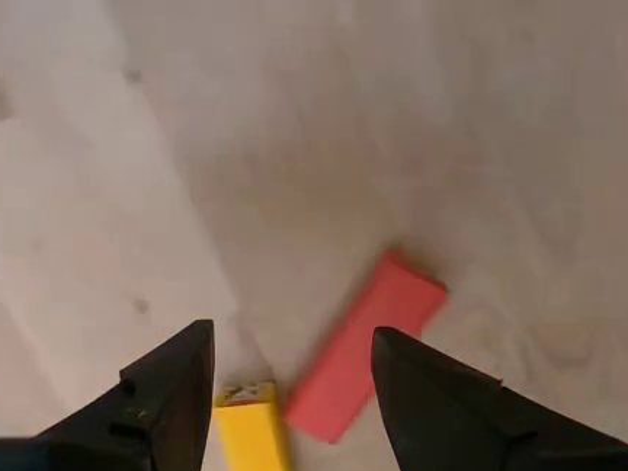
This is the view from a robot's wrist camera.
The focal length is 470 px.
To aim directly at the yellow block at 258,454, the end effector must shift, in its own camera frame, down.
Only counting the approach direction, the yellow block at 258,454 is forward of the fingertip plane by 0.055 metres.
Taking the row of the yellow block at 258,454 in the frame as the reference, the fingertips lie above it.
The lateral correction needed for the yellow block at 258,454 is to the left.
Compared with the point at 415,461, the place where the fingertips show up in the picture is higher.
